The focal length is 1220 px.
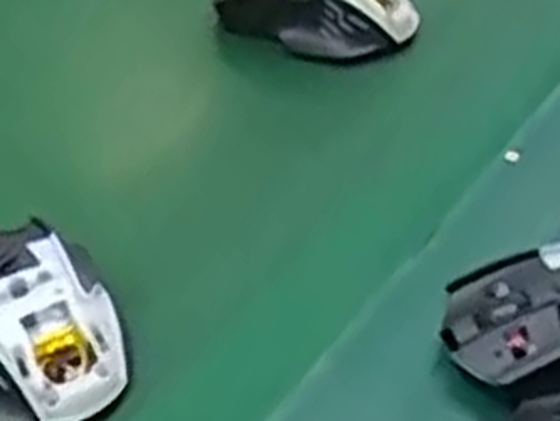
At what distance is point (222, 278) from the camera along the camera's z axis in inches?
34.09

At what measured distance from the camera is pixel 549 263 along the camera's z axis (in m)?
0.490

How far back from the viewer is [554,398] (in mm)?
448

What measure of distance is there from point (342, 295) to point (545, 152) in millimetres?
217

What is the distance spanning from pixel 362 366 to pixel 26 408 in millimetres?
134

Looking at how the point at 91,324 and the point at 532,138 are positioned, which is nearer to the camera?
the point at 91,324

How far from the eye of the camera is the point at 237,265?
0.856 m

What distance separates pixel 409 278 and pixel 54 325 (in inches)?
5.86

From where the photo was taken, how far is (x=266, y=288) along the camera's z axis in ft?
2.807

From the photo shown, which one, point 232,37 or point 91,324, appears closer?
point 91,324

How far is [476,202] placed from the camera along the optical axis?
725 mm

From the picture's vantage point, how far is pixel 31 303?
0.489 metres

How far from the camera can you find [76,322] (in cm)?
48.9

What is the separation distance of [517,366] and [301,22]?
0.955 feet

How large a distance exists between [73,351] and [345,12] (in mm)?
283

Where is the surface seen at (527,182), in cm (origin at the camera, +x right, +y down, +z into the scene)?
(14.0, -1.6, 69.1)

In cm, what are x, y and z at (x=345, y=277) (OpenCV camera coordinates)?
(4.4, 4.5, 82.4)

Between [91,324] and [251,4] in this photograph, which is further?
[251,4]

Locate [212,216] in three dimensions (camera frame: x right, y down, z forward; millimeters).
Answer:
(-46, 4, 837)

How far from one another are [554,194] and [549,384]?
247mm

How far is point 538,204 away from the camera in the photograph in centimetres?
69.5
